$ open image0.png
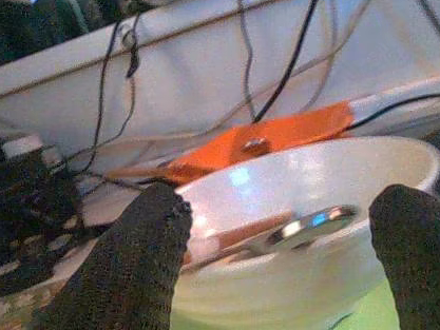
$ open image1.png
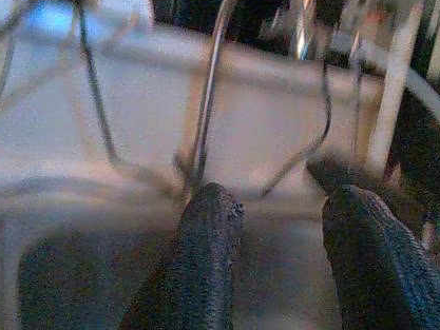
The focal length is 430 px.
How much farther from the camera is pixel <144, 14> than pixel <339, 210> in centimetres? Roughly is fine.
42 cm.
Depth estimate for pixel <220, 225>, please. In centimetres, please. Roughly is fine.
8 cm.
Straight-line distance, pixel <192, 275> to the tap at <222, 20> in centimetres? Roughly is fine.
50 cm.
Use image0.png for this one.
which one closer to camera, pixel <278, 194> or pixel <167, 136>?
Pixel <278, 194>.
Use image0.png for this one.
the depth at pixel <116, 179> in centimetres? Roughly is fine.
64 cm.
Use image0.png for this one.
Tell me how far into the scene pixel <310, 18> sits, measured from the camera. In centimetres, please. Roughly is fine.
49 cm.
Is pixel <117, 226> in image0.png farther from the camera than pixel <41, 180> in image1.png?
No.
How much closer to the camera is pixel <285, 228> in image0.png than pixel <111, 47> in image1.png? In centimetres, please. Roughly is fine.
34 cm.
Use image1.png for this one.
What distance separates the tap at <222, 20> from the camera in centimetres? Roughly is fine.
53 cm.
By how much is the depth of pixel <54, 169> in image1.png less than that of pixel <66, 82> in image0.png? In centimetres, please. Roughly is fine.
9 cm.
